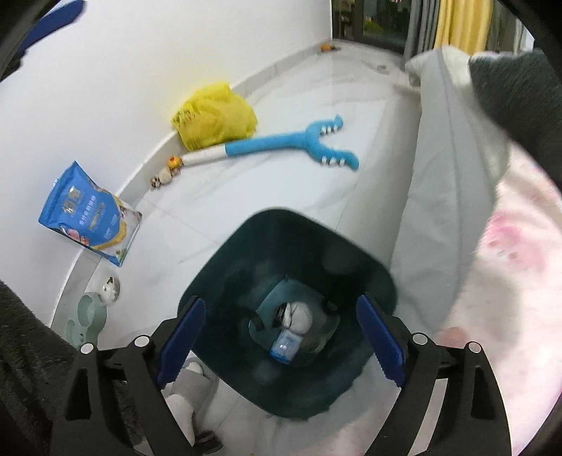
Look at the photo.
- camera-to-dark teal plastic trash bin @ (291, 290) distance: 50.3 cm
- range to the white handle @ (205, 155): 72.4 cm
- the white handle @ (205, 155)–the dark teal plastic trash bin @ (291, 290) distance: 56.9 cm
- pixel (245, 355)-to-pixel (232, 131) depth gap: 36.2 cm
- pixel (278, 64) to pixel (440, 138) dist: 120.2 cm
